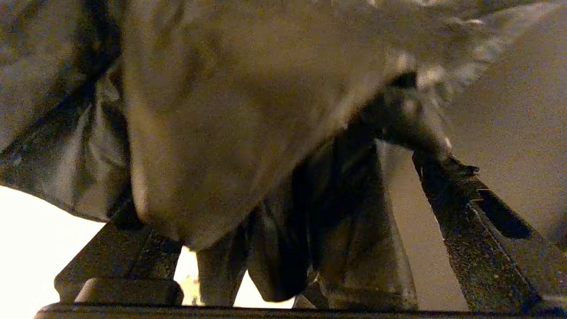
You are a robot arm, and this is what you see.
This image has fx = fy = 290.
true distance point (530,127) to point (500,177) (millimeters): 64
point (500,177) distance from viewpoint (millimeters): 341
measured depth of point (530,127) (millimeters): 320
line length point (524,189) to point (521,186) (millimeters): 5
